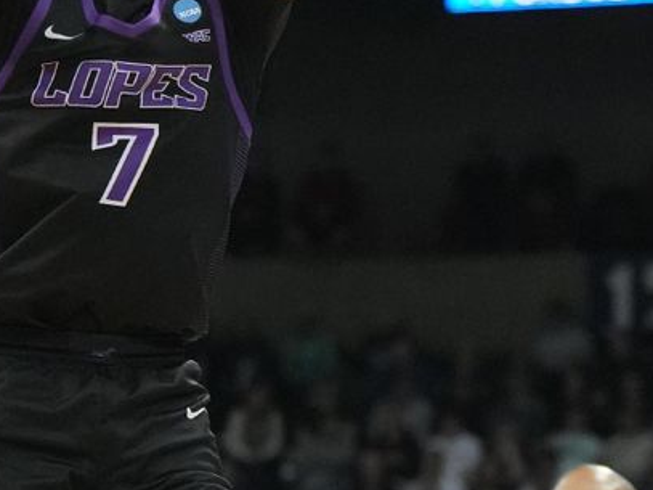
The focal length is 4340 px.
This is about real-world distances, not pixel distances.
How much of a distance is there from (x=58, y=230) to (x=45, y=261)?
52mm

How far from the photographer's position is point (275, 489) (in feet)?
96.8

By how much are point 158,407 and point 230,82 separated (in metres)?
0.59

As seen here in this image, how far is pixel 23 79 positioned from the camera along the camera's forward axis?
22.5ft

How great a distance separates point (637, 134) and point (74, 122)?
106 feet

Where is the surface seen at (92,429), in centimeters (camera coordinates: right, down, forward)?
(-36, 28, 666)

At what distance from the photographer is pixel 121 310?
6736 millimetres

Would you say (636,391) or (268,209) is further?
(268,209)

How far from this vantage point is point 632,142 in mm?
38865

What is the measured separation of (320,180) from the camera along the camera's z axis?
37.3 meters

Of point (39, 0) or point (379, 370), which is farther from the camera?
point (379, 370)

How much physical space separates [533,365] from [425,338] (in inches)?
132

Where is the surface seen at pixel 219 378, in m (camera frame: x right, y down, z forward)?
(-0.82, 1.01, 32.94)

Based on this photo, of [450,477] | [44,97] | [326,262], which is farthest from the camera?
[326,262]

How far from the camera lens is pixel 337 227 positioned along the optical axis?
37.1 meters

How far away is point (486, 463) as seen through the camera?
29.1m

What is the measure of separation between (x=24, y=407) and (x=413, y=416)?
956 inches

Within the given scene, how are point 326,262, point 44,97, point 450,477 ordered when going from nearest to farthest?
point 44,97, point 450,477, point 326,262

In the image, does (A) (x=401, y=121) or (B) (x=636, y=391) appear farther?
(A) (x=401, y=121)

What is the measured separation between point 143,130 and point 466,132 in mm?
32340

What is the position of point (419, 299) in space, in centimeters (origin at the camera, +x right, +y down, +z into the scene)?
(78, 46, 3636)

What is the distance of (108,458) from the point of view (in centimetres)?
666

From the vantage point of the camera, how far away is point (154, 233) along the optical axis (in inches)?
266
